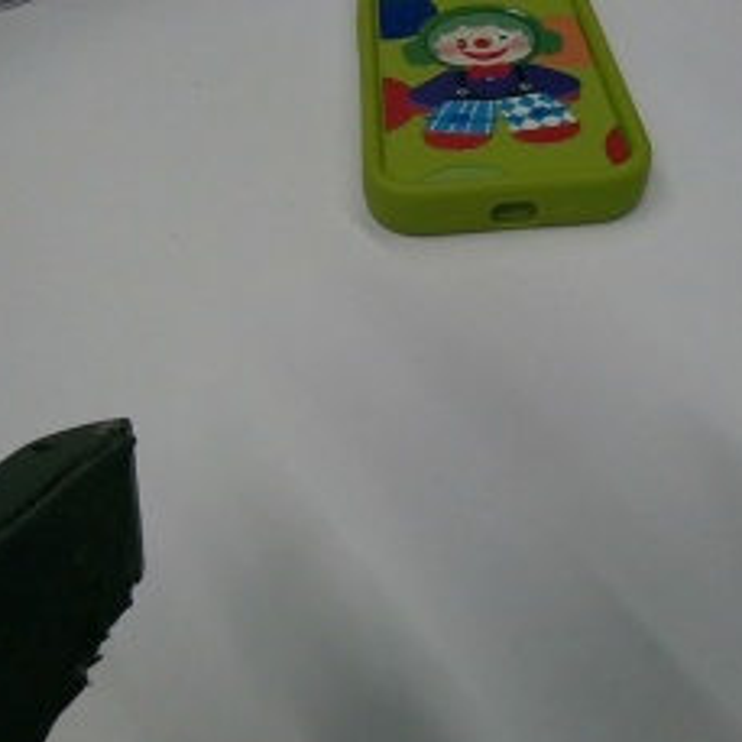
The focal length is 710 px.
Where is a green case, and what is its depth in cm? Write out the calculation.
Position in the image: (503, 131)
Opposite edges: (364, 116), (636, 116)
Apparent span = 636 - 364 = 272 px
True span: about 7.4 cm
Depth = focal length * true span / apparent span = 710 * 7.4 / 272 = 19.3 cm
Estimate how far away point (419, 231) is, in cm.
18.2
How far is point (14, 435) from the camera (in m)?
0.158
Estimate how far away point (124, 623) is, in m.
0.132
